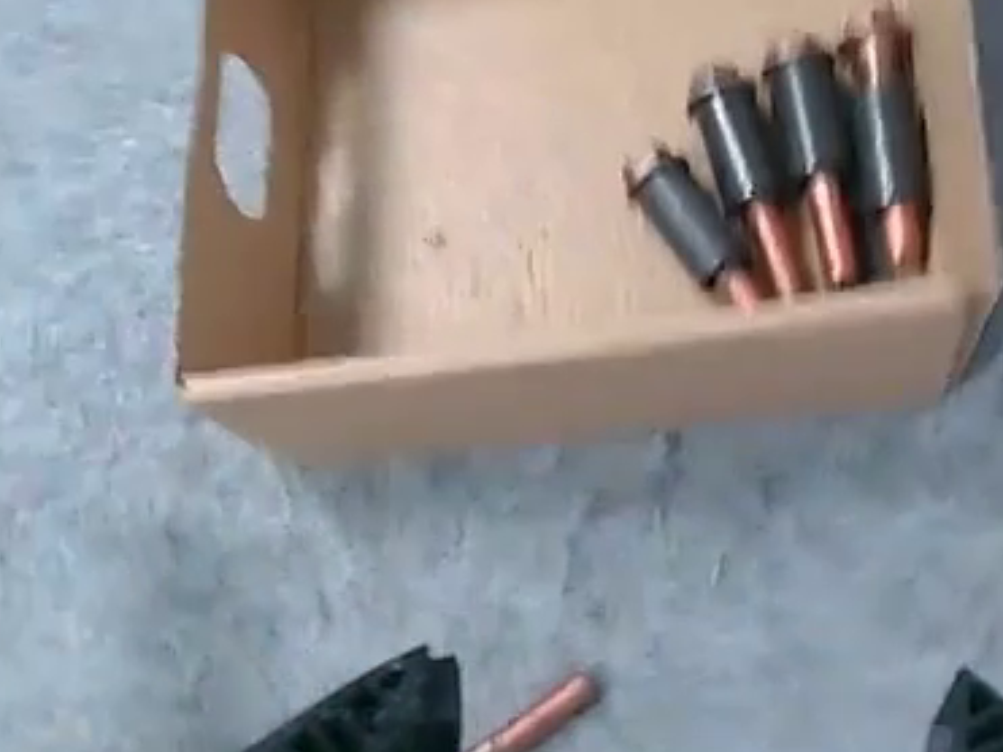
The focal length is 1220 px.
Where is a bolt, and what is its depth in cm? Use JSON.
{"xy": [523, 726], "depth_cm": 31.4}
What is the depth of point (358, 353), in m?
0.362
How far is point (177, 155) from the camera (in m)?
0.399
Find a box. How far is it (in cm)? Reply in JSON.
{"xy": [563, 388], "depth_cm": 29.2}
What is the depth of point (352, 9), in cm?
39.2
